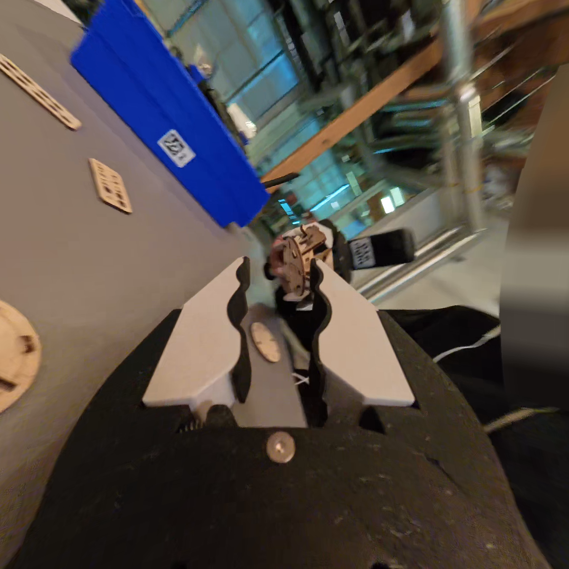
the round disc seen at <15, 354> depth from viewpoint ... 8.6 cm
the point at <402, 74> z distance from camera ... 242.4 cm
the holed strip seen at <40, 92> range from camera ... 19.2 cm
camera depth of the blue bin seen at <160, 123> ... 32.5 cm
the oval disc seen at <265, 341> depth estimate ... 28.9 cm
the small plate seen at <110, 184> observed depth ... 20.3 cm
the point at <204, 37> depth value ... 467.9 cm
depth of the point at <353, 216> ... 459.9 cm
